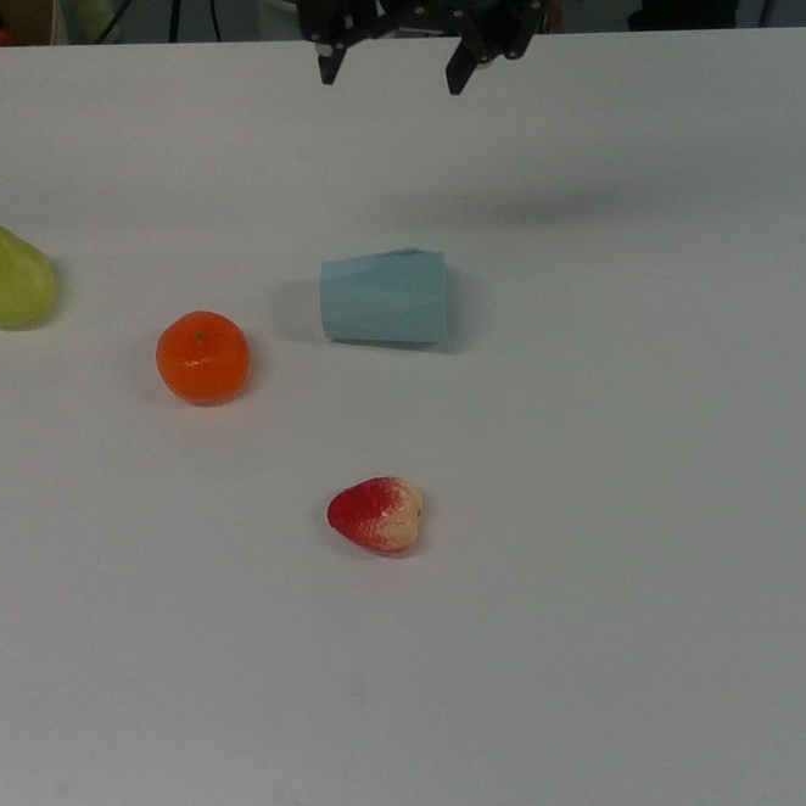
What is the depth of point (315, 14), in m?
0.65
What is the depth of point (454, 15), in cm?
66.1
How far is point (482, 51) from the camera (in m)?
0.71
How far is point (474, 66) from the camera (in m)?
0.73
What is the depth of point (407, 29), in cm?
68.1
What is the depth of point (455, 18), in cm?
66.4
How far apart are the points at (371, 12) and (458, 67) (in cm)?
8.7
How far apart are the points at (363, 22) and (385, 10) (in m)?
0.02
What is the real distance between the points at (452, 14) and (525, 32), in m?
0.06
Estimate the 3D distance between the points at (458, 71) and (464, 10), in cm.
11.2
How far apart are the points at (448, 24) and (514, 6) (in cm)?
4.3
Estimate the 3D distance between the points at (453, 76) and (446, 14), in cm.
8.2
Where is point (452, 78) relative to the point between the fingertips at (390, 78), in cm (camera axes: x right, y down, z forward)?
4.3, -0.3, 0.9
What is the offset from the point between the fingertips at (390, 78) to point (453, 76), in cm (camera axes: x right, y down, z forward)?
4.4, -0.4, 0.6
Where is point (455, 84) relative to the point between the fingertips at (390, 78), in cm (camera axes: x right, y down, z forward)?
4.5, 0.3, 0.4
